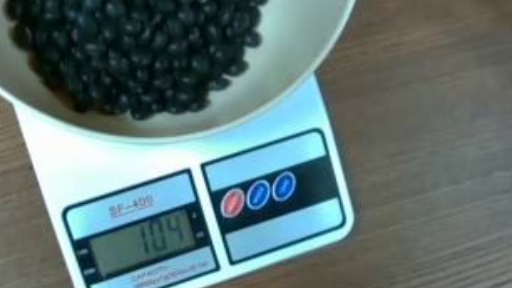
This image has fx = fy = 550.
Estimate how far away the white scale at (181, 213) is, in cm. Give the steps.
True span ≈ 15.2 cm
Opposite edges: (50, 219), (330, 129)
Apparent span = sqrt((330 - 50)^2 + (219 - 129)^2) = 294 px
Depth = focal length * true span / apparent span = 550 * 15.2 / 294 = 28.4 cm
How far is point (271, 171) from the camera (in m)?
0.28
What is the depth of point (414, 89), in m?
0.32
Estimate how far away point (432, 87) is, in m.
0.32
